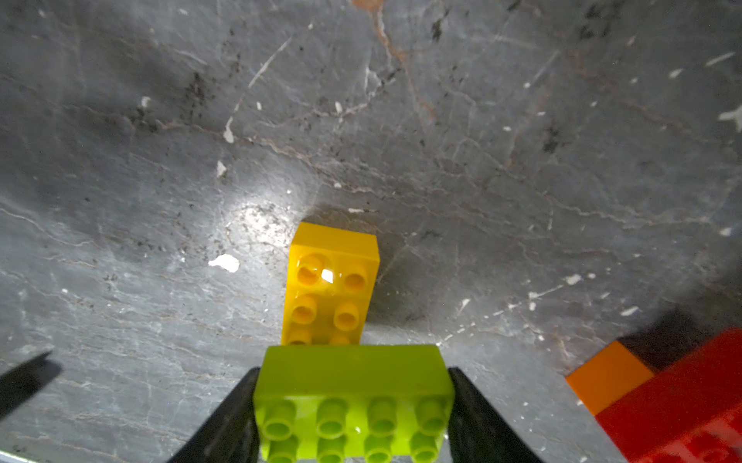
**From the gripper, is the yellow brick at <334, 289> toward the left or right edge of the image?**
Left

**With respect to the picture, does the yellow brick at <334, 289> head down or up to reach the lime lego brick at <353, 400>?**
Down

